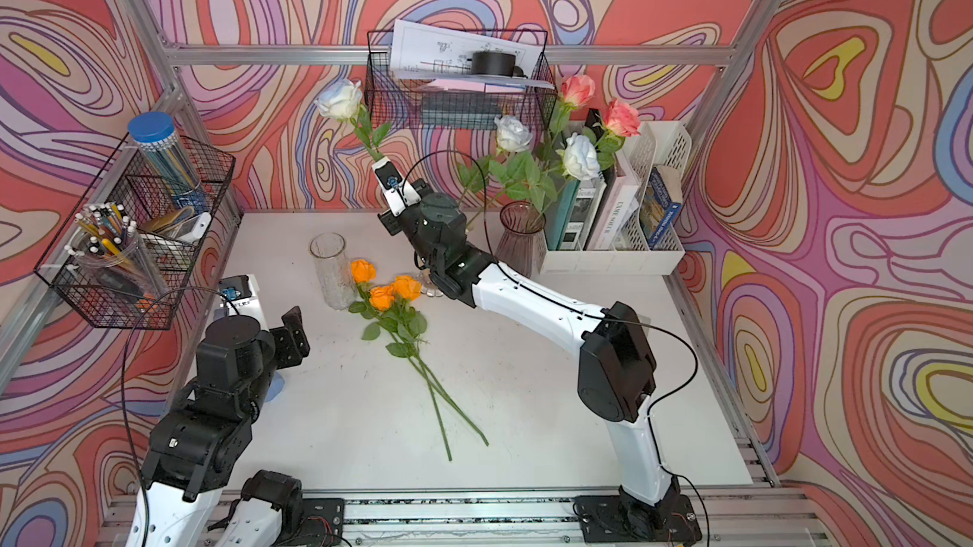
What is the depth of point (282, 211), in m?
1.25
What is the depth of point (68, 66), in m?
0.68
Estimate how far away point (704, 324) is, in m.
1.04
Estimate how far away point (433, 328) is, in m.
1.00
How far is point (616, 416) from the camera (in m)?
0.54
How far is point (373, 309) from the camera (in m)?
1.00
